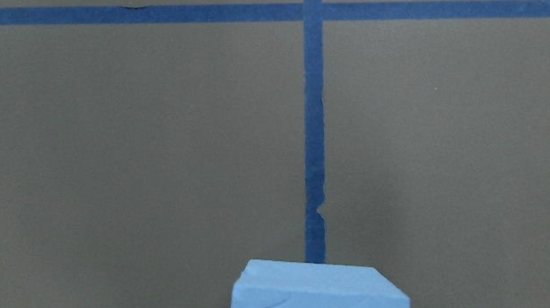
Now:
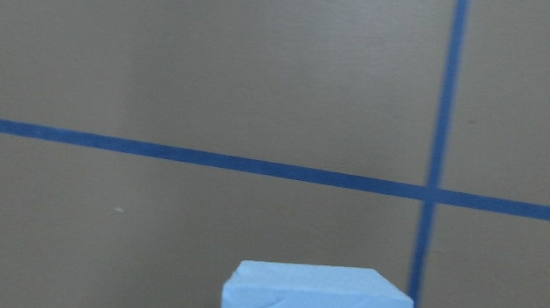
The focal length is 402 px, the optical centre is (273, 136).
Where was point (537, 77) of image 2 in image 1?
out of view
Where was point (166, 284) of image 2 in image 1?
out of view
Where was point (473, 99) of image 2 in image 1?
out of view
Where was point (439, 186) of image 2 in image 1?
out of view
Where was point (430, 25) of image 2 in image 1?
out of view
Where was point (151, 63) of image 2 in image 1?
out of view
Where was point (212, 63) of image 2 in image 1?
out of view
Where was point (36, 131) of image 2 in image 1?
[492, 8]
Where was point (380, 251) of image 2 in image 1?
out of view
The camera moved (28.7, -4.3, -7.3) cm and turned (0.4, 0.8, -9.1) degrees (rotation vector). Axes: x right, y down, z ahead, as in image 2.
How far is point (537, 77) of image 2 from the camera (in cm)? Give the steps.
Match in image 1: out of view, so can't triangulate
Depth by eye ≈ 29.4 cm
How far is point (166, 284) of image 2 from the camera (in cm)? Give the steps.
Match in image 1: out of view, so can't triangulate
Depth by eye ≈ 27.1 cm
